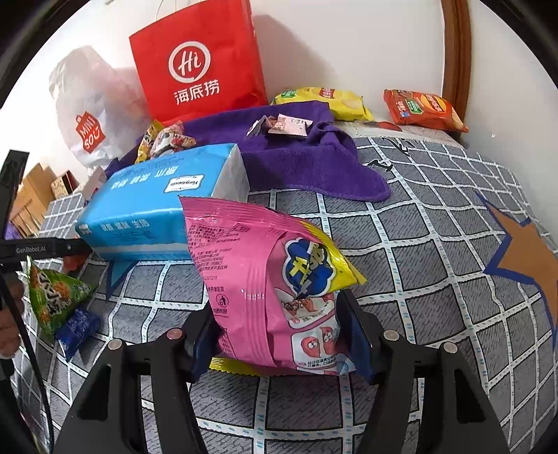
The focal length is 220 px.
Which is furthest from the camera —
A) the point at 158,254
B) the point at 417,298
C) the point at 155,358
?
the point at 158,254

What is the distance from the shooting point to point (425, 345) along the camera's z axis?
0.301ft

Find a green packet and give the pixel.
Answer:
(52, 297)

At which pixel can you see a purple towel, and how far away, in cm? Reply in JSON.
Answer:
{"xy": [314, 164], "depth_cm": 18.0}

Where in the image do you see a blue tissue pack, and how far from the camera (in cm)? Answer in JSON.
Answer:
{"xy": [157, 199], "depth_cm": 12.2}

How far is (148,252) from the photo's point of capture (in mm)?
149

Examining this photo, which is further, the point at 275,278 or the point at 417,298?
the point at 417,298

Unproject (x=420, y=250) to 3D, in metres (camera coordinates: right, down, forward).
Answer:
(0.099, 0.009, 0.134)

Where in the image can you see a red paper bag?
(199, 59)

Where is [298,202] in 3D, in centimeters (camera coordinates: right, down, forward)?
(1.3, -3.1, 18.8)

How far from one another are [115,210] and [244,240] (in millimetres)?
116

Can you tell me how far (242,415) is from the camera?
7.8 cm

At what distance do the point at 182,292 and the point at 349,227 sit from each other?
0.133 meters

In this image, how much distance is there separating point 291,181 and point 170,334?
16.2 cm

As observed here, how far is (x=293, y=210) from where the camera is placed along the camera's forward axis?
18.1cm

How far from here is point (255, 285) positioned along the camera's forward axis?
0.081 meters

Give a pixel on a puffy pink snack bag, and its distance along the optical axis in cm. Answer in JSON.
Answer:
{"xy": [265, 279], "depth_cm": 8.1}

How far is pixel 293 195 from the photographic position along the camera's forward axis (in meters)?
0.195

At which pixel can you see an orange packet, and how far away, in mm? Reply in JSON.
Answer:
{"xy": [422, 108], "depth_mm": 311}

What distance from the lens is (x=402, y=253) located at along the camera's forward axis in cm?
13.6

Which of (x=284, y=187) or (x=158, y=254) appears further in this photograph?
(x=284, y=187)

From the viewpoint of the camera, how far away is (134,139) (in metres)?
0.343

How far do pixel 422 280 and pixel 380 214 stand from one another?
6.7 cm
